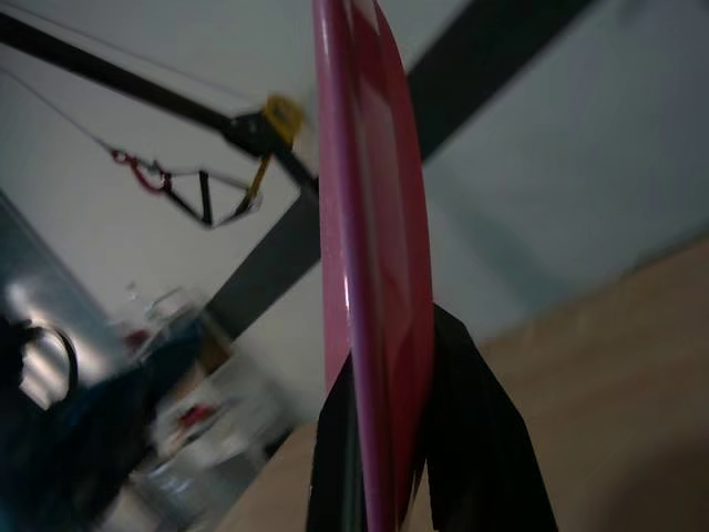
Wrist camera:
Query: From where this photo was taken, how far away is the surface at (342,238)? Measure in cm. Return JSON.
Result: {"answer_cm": 6.0}
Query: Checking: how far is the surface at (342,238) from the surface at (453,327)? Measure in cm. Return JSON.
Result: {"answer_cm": 3.5}
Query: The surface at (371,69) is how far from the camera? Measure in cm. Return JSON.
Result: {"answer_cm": 7.2}
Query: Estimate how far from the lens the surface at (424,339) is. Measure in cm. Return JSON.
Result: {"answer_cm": 7.2}
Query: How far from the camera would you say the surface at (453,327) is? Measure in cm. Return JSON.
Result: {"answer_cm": 8.4}
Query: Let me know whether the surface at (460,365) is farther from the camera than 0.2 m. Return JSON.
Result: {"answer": false}
